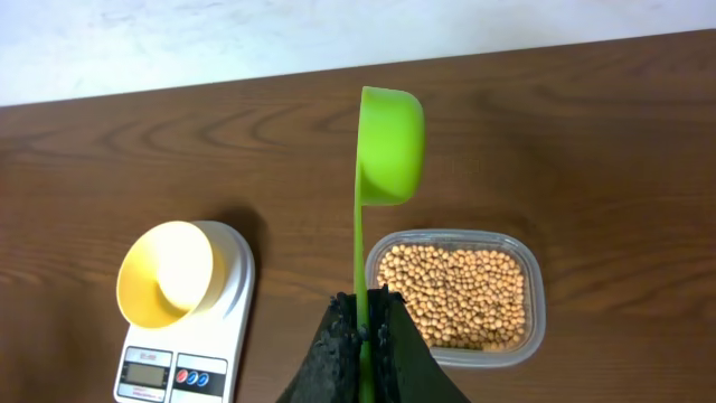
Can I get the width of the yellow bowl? 12.5 cm
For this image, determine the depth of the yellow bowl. 43.7 cm
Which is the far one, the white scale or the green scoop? the white scale
